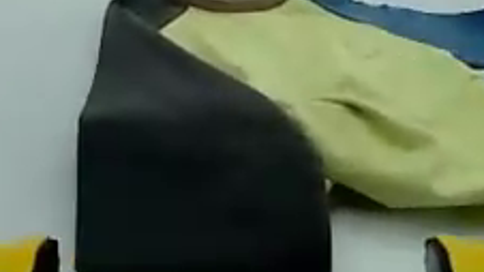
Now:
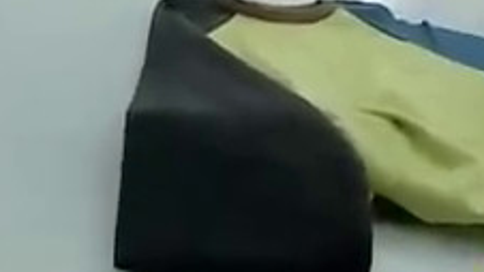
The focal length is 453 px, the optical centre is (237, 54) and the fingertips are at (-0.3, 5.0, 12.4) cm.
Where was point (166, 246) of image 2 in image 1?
[126, 251]
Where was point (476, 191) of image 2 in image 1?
[439, 173]
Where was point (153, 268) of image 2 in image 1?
out of view
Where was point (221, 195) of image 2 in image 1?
[176, 196]
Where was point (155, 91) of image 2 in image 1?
[107, 93]
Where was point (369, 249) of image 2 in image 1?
[328, 242]
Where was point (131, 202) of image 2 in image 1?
[89, 209]
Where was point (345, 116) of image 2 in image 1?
[299, 105]
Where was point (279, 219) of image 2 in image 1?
[235, 216]
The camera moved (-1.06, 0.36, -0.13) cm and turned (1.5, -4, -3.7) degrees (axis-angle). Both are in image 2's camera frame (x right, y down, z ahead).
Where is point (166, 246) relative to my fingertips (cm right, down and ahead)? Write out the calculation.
Match in image 1: (126, 251)
Lens distortion: too large to triangulate
Estimated depth ≈ 17.3 cm
Right of the camera ≈ -2.9 cm
Down from the camera ≈ 7.9 cm
From the fingertips = (right, down, depth) − fingertips = (-2.9, 7.9, 17.3) − (-0.3, 5.0, 12.4) = (-2.6, 2.9, 4.9) cm
Between the fingers? no
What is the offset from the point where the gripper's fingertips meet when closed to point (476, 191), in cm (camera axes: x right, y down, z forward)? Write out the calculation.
Match in image 1: (439, 173)
Lens distortion: too large to triangulate
Estimated depth ≈ 21.5 cm
Right of the camera ≈ 13.1 cm
Down from the camera ≈ 7.5 cm
From the fingertips = (right, down, depth) − fingertips = (13.1, 7.5, 21.5) − (-0.3, 5.0, 12.4) = (13.4, 2.5, 9.1) cm
Between the fingers? no
